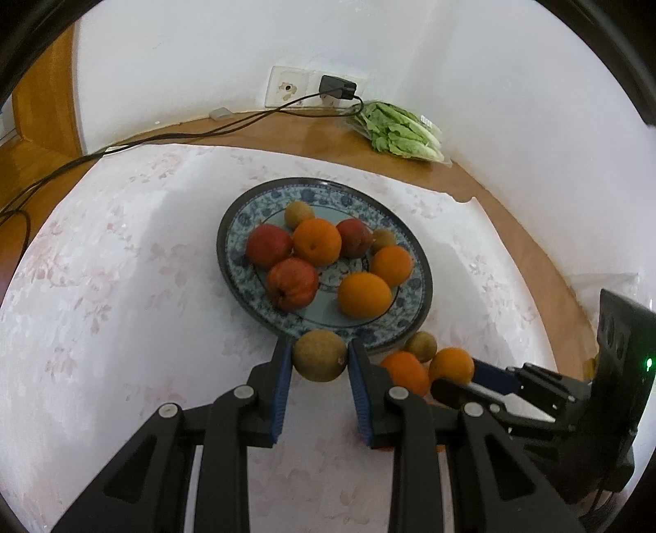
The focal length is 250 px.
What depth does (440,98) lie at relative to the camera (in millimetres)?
488

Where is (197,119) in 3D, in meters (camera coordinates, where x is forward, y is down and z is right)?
(0.324, -0.271, -0.200)

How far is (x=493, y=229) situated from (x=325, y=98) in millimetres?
435

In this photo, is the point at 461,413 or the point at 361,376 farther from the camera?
the point at 361,376

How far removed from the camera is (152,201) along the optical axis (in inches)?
7.52

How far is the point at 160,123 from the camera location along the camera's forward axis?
283mm

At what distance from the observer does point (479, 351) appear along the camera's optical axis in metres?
0.197

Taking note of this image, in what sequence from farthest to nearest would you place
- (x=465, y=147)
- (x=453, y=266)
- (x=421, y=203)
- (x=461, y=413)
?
(x=465, y=147)
(x=421, y=203)
(x=453, y=266)
(x=461, y=413)

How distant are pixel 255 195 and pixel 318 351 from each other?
0.495ft

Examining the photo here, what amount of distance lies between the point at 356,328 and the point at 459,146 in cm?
63.8

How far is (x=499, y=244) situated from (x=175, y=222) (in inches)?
16.71

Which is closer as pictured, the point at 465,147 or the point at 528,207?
the point at 528,207

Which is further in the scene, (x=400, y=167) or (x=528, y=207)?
(x=528, y=207)

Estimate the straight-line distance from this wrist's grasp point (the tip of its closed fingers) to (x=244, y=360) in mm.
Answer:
46

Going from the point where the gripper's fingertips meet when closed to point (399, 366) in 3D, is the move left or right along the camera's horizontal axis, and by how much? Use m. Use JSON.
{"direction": "right", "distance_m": 0.048}

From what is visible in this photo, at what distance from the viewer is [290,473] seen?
0.110 m

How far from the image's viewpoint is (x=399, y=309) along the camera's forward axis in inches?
7.30

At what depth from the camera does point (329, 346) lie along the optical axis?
111 mm

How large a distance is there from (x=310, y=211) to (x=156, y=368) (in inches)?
6.33

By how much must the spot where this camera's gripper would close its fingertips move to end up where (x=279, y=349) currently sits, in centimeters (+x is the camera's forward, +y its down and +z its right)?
(-2.4, -0.5, -1.7)

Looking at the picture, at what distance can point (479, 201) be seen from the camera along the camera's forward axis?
1.438 feet

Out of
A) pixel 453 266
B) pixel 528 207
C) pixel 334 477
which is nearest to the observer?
pixel 334 477

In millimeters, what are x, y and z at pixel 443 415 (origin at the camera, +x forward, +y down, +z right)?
(69, 45, 43)

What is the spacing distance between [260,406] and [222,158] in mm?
285

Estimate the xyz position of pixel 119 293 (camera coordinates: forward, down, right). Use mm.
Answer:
(137, 8, -137)

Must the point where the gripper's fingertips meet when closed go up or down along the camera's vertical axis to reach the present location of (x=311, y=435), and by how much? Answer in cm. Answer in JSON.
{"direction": "down", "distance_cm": 5.4}

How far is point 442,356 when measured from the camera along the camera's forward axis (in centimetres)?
15.4
